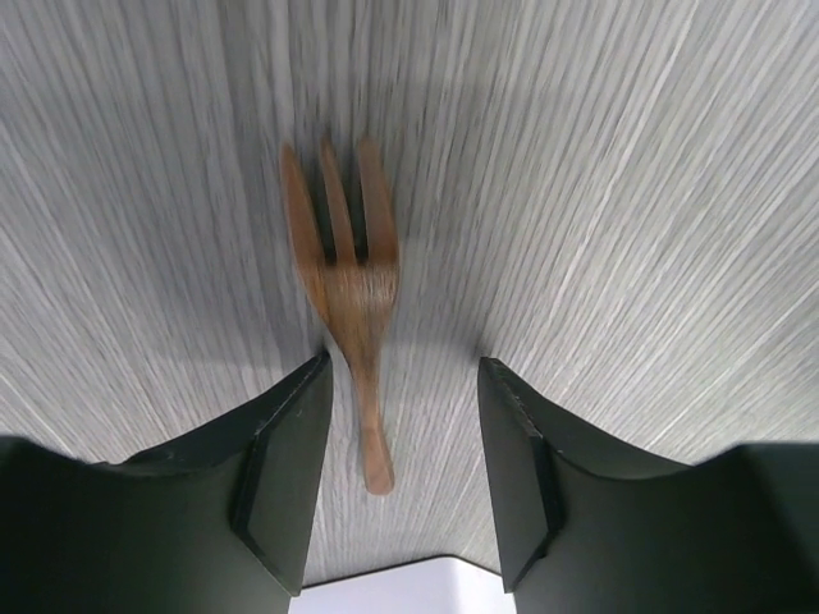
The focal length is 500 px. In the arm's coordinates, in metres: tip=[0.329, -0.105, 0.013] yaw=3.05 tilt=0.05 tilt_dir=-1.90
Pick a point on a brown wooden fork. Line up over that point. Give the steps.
Brown wooden fork: at (351, 294)
Where the gripper would land: (402, 360)
Offset right in the image ≈ -0.011 m
Offset up in the image ≈ 0.034 m
Image right, in the arm's axes = (cos(yaw), sin(yaw)) = (cos(3.05), sin(3.05)) = (-0.996, 0.091)
Image up, in the arm's axes = (-sin(yaw), cos(yaw)) = (-0.091, -0.996)
Move = offset right × image right + offset up × image up = -0.011 × (-0.996, 0.091) + 0.034 × (-0.091, -0.996) = (0.008, -0.035) m
Target = tip + move = (0.329, -0.105) + (0.008, -0.035) = (0.337, -0.140) m
Length of the move = √(0.008² + (-0.035)²) = 0.036 m
Lined up before the move (within 0.02 m)? 0.036 ≥ 0.02, so no
